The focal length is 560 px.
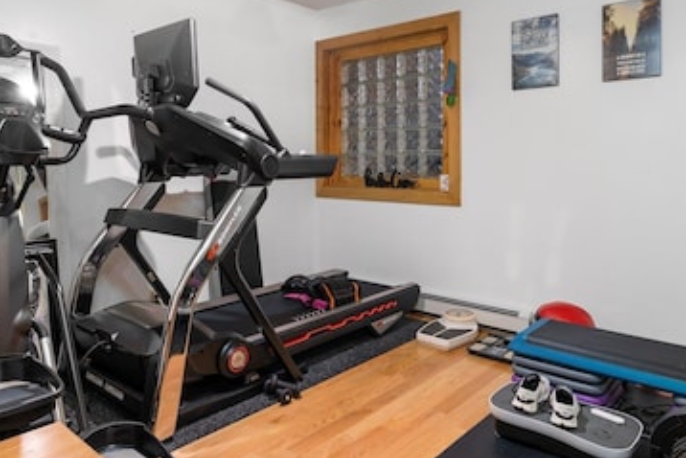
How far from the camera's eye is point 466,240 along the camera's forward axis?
3.80m

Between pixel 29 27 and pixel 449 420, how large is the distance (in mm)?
2772

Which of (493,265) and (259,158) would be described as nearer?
(259,158)

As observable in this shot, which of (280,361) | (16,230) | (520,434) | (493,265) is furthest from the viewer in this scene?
(493,265)

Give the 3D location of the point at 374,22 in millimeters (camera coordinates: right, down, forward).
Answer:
(239, -1580, 4092)

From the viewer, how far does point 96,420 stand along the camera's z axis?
2.38 m

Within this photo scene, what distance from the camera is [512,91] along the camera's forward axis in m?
3.49

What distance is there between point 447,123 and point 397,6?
97 centimetres

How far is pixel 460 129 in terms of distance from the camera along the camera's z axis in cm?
376

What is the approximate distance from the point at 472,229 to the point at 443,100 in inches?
35.8

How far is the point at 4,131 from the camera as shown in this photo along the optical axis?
168 cm

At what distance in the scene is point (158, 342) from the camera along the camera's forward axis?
2.36m

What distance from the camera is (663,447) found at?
183cm

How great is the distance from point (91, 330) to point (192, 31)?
143 centimetres

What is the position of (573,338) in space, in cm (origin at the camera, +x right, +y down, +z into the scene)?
(103, 48, 259)

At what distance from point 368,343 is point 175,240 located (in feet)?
4.52

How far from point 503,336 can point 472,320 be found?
0.65ft

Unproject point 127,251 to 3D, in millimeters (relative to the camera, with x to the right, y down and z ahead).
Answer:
(-1107, 109, 2845)

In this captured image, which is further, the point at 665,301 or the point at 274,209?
the point at 274,209

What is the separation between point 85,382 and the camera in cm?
269

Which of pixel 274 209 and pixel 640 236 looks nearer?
pixel 640 236

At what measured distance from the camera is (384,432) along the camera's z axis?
237 centimetres

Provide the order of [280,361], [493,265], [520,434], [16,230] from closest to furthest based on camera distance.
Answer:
[16,230] → [520,434] → [280,361] → [493,265]
